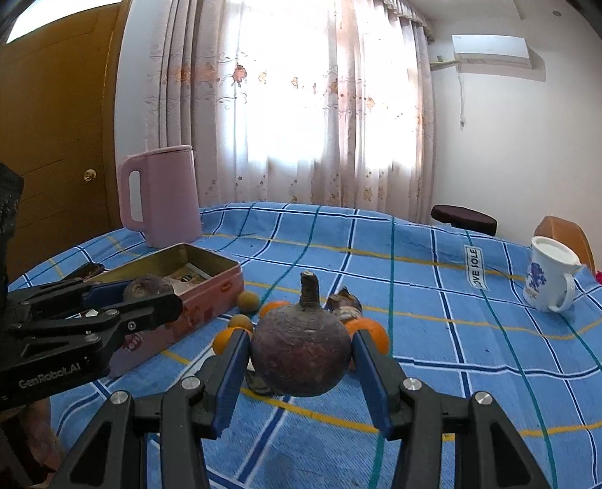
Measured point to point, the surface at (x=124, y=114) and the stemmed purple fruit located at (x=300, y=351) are 1242 mm apart.
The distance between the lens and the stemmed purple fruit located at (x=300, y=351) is 98 mm.
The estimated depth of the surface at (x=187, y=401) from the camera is 63 mm.
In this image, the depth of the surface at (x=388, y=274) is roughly 369 mm.
